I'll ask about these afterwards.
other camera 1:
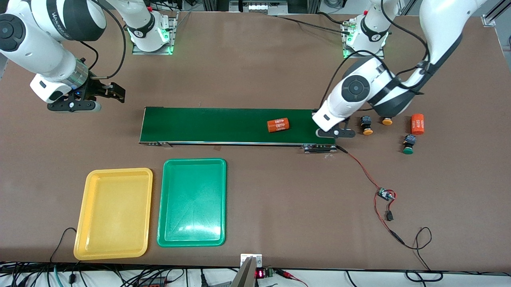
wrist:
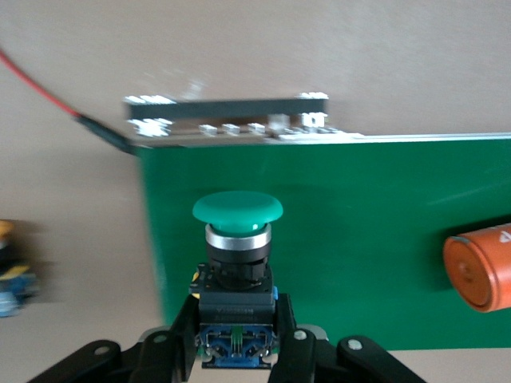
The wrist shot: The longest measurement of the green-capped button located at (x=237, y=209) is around 3.9 centimeters.
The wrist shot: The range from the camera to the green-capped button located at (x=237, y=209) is 12.7 centimeters.
